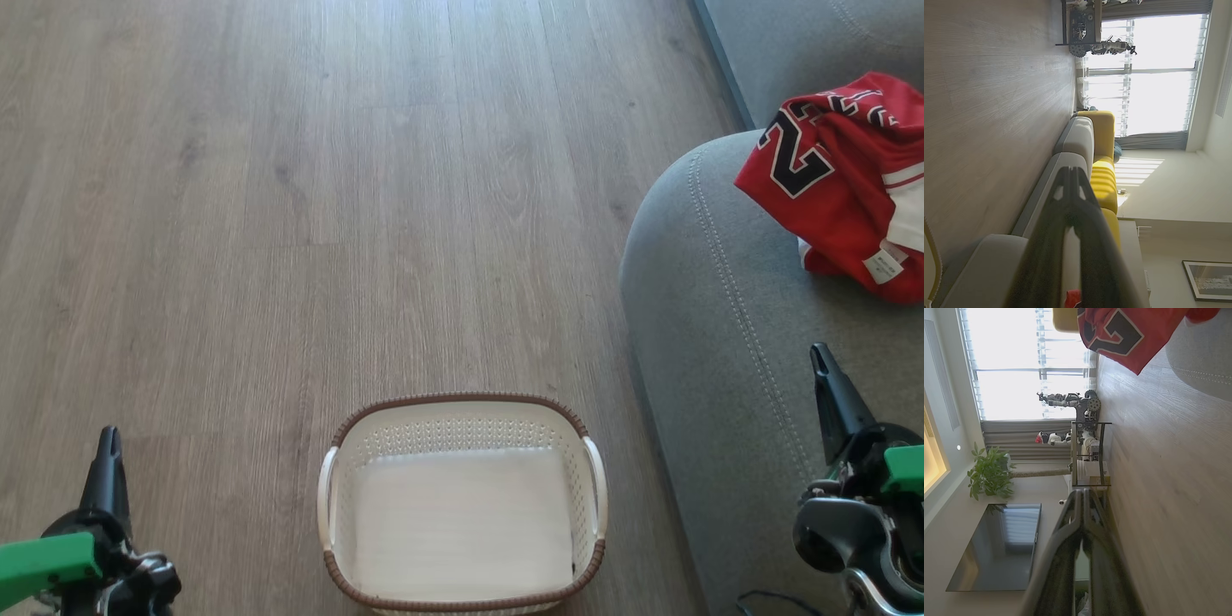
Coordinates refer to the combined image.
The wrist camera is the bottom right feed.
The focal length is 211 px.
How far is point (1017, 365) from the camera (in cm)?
354.2
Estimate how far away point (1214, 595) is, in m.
0.711
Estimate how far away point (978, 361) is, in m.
3.534
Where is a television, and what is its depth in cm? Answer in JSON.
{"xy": [1000, 547], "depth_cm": 259.5}
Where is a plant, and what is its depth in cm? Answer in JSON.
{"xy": [991, 472], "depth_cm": 369.0}
